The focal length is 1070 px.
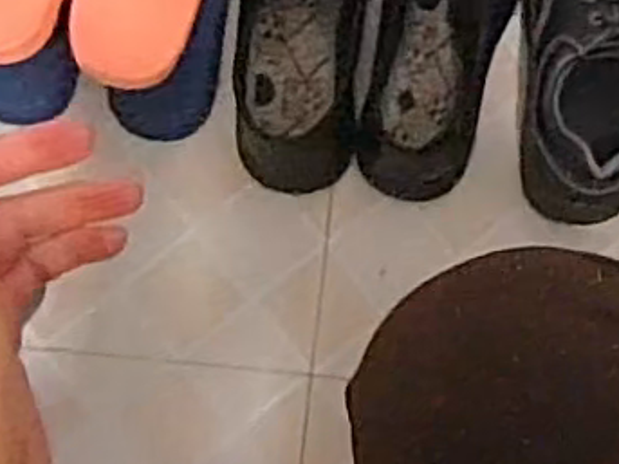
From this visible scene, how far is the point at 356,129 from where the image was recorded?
81.4 cm

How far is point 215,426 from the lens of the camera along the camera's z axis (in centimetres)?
83.8

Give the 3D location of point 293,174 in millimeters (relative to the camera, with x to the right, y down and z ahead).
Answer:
(-10, -43, 812)

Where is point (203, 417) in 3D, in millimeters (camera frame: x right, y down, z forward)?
(-79, 143, 838)

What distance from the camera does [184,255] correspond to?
846mm

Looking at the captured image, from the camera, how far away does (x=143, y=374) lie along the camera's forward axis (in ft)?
2.760

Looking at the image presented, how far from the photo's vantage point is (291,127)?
79.8cm

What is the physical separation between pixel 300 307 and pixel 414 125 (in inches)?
6.58

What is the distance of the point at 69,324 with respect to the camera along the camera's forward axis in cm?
83.7

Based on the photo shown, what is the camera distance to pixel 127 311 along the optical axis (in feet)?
2.764

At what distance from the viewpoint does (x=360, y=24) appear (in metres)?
0.814

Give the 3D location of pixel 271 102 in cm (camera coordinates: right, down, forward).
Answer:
(-2.5, -9.4, 80.1)

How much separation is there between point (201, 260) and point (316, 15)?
20.6cm

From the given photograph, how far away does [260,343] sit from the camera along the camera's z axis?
84.1cm

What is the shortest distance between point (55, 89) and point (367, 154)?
23.2 centimetres

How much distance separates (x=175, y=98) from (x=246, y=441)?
26.5cm

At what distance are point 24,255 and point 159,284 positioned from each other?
0.441 metres

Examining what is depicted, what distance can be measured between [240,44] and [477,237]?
22.6 cm
